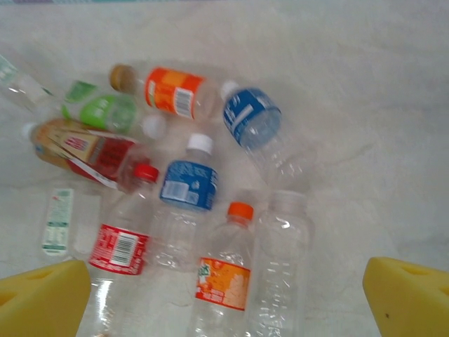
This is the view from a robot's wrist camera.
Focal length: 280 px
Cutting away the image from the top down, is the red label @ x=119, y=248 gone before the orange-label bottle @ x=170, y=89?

No.

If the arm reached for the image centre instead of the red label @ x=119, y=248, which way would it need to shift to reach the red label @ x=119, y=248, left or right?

Left.

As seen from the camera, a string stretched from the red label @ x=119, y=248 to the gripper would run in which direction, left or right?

Right.

